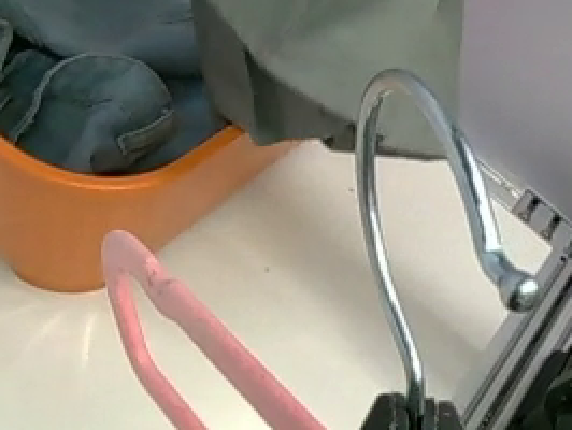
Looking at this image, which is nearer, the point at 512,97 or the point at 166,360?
the point at 166,360

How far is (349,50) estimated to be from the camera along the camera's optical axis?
412 millimetres

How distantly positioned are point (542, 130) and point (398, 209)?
0.674 feet

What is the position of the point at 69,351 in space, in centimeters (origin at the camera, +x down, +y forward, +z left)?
(9.7, 61.7, 15.0)

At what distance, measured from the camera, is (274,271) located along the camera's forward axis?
2.318ft

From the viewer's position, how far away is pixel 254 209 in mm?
736

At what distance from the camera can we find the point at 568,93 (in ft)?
2.722

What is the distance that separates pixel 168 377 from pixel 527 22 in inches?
19.00

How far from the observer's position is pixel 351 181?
0.789 m

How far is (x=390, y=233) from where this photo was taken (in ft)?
2.521

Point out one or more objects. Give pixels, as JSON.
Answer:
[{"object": "metal hook", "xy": [373, 194]}]

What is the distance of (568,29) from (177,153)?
0.400 m

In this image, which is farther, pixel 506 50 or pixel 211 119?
pixel 506 50

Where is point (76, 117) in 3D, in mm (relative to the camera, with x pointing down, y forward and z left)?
(-65, 612, 139)

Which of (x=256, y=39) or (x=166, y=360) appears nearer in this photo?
(x=256, y=39)

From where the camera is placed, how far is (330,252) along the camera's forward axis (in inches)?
28.94

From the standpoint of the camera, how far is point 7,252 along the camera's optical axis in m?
0.612
